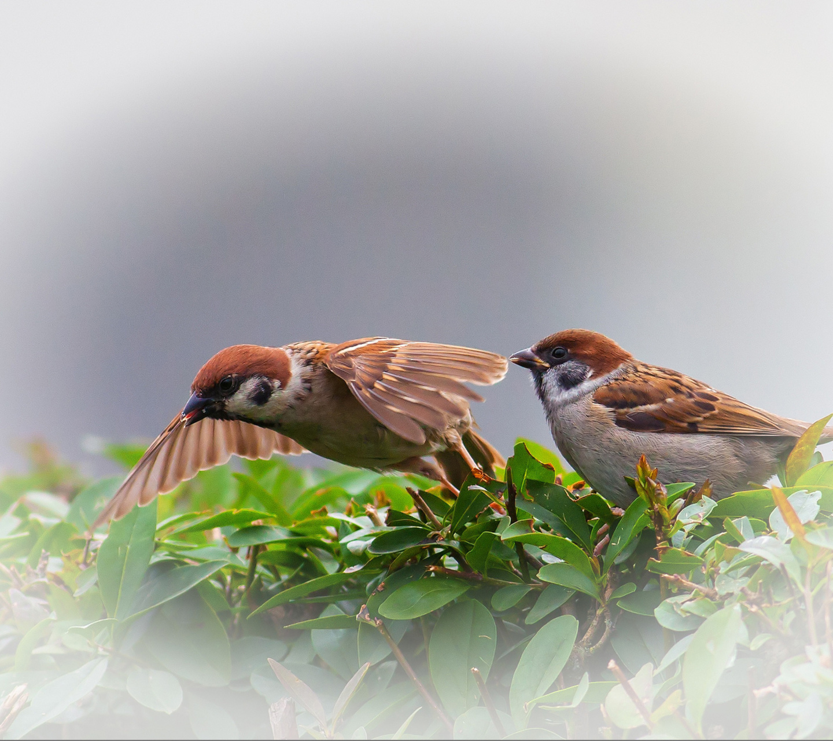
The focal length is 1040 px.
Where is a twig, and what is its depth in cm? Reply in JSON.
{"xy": [406, 665], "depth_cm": 39.5}
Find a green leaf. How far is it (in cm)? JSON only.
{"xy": [710, 657], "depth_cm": 32.3}
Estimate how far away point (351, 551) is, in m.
0.452
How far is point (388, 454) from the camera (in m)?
0.575
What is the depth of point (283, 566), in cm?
47.6
